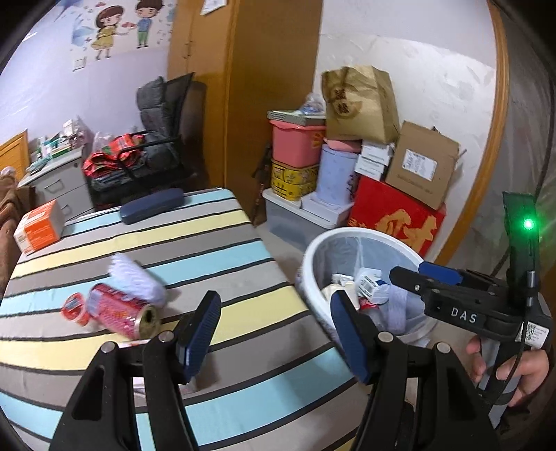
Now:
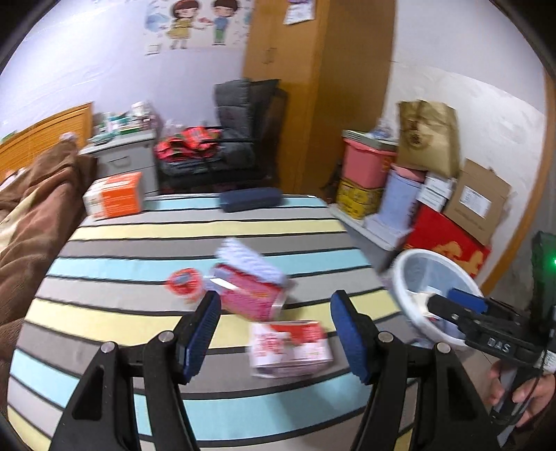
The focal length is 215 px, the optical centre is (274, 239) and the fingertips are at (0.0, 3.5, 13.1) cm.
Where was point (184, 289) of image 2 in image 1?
[75, 314]
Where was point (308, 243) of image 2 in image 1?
[202, 243]
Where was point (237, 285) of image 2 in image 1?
[104, 306]
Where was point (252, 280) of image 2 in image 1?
[118, 299]
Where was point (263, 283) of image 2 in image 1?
[126, 302]
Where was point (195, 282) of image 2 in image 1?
[81, 306]
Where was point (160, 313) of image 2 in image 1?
[67, 337]
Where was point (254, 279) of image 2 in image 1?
[121, 297]
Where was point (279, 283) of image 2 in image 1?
[146, 298]
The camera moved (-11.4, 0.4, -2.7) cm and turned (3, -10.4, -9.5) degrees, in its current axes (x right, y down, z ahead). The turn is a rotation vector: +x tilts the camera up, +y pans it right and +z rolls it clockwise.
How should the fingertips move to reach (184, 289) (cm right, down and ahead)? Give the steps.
In image 1: (75, 314)
Lens distortion: too large to triangulate
Estimated depth: about 21.6 cm
Right of the camera: about -9.8 cm
Down from the camera: about 5.5 cm
From the fingertips = (right, down, depth) - fingertips = (-9.8, 5.5, 21.6) - (0.0, 3.5, 13.1) = (-9.8, 2.0, 8.5) cm
Between the fingers? no
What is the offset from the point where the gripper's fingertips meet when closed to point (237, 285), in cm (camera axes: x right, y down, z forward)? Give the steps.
In image 1: (104, 306)
Lens distortion: too large to triangulate
Estimated depth: about 21.7 cm
Right of the camera: about -3.9 cm
Down from the camera: about 4.8 cm
From the fingertips = (right, down, depth) - fingertips = (-3.9, 4.8, 21.7) - (0.0, 3.5, 13.1) = (-3.9, 1.3, 8.6) cm
Between the fingers? no
